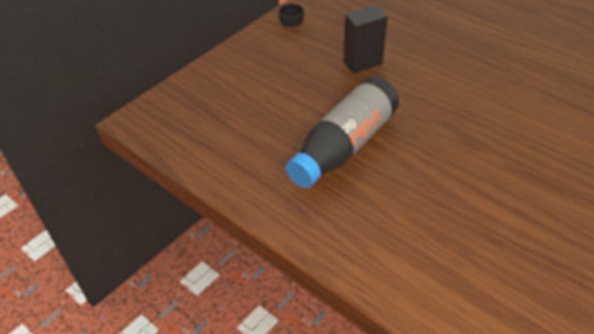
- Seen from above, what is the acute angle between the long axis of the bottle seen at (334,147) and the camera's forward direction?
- Approx. 39°
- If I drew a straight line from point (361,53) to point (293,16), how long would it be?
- Approx. 5 inches
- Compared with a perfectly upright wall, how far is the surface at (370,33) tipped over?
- Approx. 0°
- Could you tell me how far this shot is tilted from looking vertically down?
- Approx. 44°
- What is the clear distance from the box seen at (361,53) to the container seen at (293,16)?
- Approx. 4 inches
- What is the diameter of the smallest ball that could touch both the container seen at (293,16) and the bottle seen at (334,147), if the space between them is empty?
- Approx. 6 inches
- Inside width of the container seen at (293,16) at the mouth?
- Approx. 1 inch
